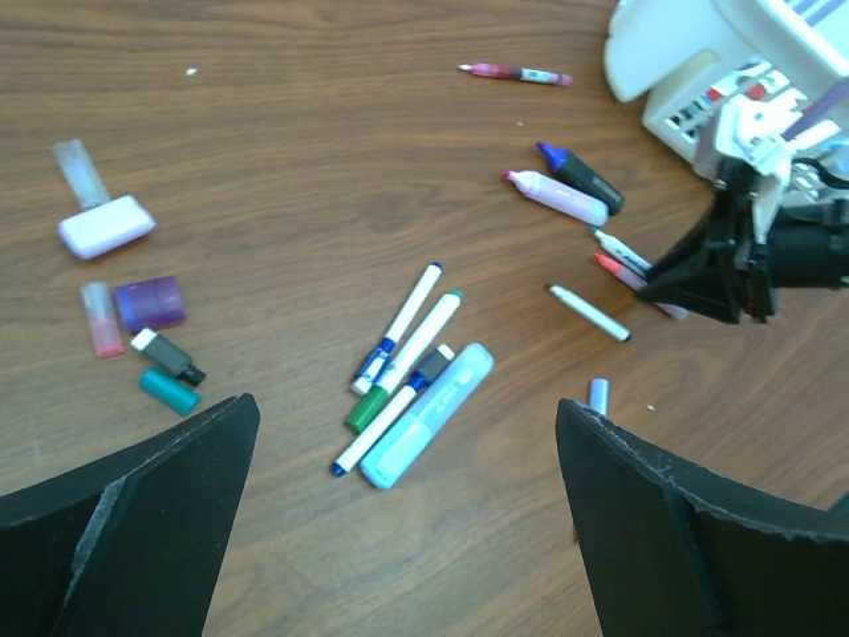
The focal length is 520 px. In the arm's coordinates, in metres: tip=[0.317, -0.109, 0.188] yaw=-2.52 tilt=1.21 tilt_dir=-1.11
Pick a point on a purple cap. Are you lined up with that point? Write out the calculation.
Purple cap: at (149, 304)
Where the gripper would land if lowered straight down: (299, 457)
Error right in the picture ~ -0.089 m
Error up in the picture ~ 0.076 m
Picture right, in the arm's axes = (cos(yaw), sin(yaw)) = (cos(-2.52), sin(-2.52)) = (-0.813, -0.582)
Picture up, in the arm's axes = (-sin(yaw), cos(yaw)) = (0.582, -0.813)
Move = error right * picture right + error up * picture up = -0.089 * (-0.813, -0.582) + 0.076 * (0.582, -0.813) = (0.117, -0.010) m
Target = tip + move = (0.317, -0.109) + (0.117, -0.010) = (0.434, -0.119) m
Length of the move = sqrt(0.117**2 + (-0.010)**2) = 0.117 m
Lined up (within 0.02 m)? 0.117 >= 0.02, so no
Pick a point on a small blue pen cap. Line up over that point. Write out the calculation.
Small blue pen cap: at (157, 384)
Where the gripper would land if lowered straight down: (299, 457)
Error right in the picture ~ -0.080 m
Error up in the picture ~ 0.034 m
Picture right, in the arm's axes = (cos(yaw), sin(yaw)) = (cos(-2.52), sin(-2.52)) = (-0.813, -0.582)
Picture up, in the arm's axes = (-sin(yaw), cos(yaw)) = (0.582, -0.813)
Move = error right * picture right + error up * picture up = -0.080 * (-0.813, -0.582) + 0.034 * (0.582, -0.813) = (0.085, 0.019) m
Target = tip + move = (0.317, -0.109) + (0.085, 0.019) = (0.402, -0.090) m
Length of the move = sqrt(0.085**2 + 0.019**2) = 0.087 m
Lined up to begin with (within 0.02 m)? 0.087 >= 0.02, so no
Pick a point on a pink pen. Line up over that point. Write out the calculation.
Pink pen: at (537, 186)
Where the gripper would land if lowered straight down: (299, 457)
Error right in the picture ~ 0.174 m
Error up in the picture ~ 0.222 m
Picture right, in the arm's axes = (cos(yaw), sin(yaw)) = (cos(-2.52), sin(-2.52)) = (-0.813, -0.582)
Picture up, in the arm's axes = (-sin(yaw), cos(yaw)) = (0.582, -0.813)
Move = error right * picture right + error up * picture up = 0.174 * (-0.813, -0.582) + 0.222 * (0.582, -0.813) = (-0.012, -0.282) m
Target = tip + move = (0.317, -0.109) + (-0.012, -0.282) = (0.305, -0.391) m
Length of the move = sqrt((-0.012)**2 + (-0.282)**2) = 0.282 m
Lined up to begin with (within 0.02 m)? 0.282 >= 0.02, so no
